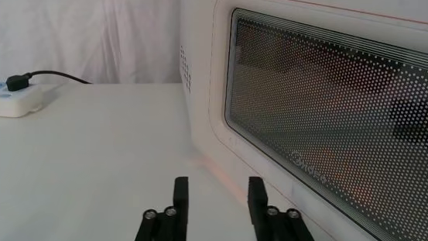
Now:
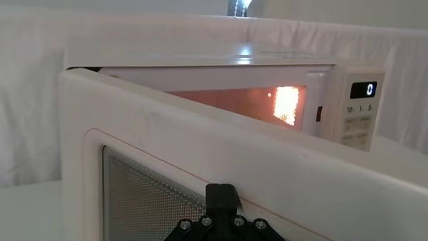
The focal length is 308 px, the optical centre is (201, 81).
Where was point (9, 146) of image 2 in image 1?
[132, 51]
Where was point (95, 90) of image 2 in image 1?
out of view
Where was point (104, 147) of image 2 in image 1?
[234, 10]
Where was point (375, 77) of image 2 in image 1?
out of view
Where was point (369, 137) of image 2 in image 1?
out of view
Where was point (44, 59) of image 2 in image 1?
out of view
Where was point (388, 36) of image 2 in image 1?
out of view
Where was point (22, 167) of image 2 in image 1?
[141, 72]
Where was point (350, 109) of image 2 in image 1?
out of view
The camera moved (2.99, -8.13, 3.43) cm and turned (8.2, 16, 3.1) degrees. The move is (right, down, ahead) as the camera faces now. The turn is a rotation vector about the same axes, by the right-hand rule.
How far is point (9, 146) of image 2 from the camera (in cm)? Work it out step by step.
In image 1: (132, 51)
Lens distortion: small
Corrected for the turn = (132, 51) rotated by (-8.2, -16, -3.1) degrees = (33, 101)
Disparity in y = 101 - 146 = -45 px
Pixels from centre = 101 - 81 = 20 px
Depth = (focal length * move down - pixels from centre * move ahead) / disparity = (308 * (-8.13) - 20 * 3.43) / (-45) = (-2504.04 - 68.6) / (-45) = -2572.64 / (-45) = 57.2 cm
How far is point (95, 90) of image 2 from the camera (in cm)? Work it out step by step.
In image 1: out of view, so can't triangulate
Depth by eye ≈ 24.8 cm
